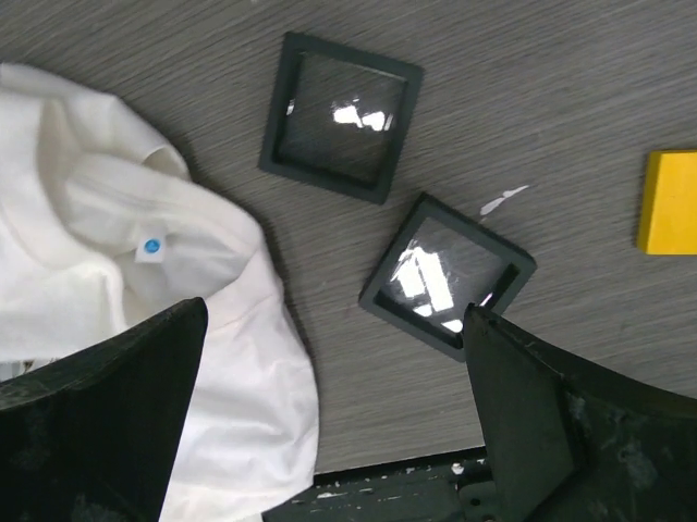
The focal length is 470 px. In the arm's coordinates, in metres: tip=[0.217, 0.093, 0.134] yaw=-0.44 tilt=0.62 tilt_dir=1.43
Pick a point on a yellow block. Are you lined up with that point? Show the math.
Yellow block: at (679, 200)
Going straight down, the gripper lands at: (381, 230)
Error right in the picture ≈ 0.145 m
Error up in the picture ≈ 0.024 m
Picture right, in the arm's axes = (cos(yaw), sin(yaw)) = (cos(-0.44), sin(-0.44)) = (0.905, -0.426)
Picture up, in the arm's axes = (-sin(yaw), cos(yaw)) = (0.426, 0.905)
Move = error right · picture right + error up · picture up = 0.145 · (0.905, -0.426) + 0.024 · (0.426, 0.905) = (0.141, -0.040) m
New position = tip + move = (0.217, 0.093) + (0.141, -0.040) = (0.358, 0.053) m
Length of the move = √(0.141² + (-0.040)²) = 0.147 m
Lined up (within 0.02 m)? 0.147 ≥ 0.02, so no
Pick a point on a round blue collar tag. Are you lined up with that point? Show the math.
Round blue collar tag: at (150, 246)
Going straight down, the gripper lands at: (381, 230)
Error right in the picture ≈ -0.127 m
Error up in the picture ≈ -0.009 m
Picture right, in the arm's axes = (cos(yaw), sin(yaw)) = (cos(-0.44), sin(-0.44)) = (0.905, -0.426)
Picture up, in the arm's axes = (-sin(yaw), cos(yaw)) = (0.426, 0.905)
Move = error right · picture right + error up · picture up = -0.127 · (0.905, -0.426) + (-0.009) · (0.426, 0.905) = (-0.119, 0.046) m
New position = tip + move = (0.217, 0.093) + (-0.119, 0.046) = (0.098, 0.139) m
Length of the move = √((-0.119)² + 0.046²) = 0.128 m
Lined up (within 0.02 m)? 0.128 ≥ 0.02, so no
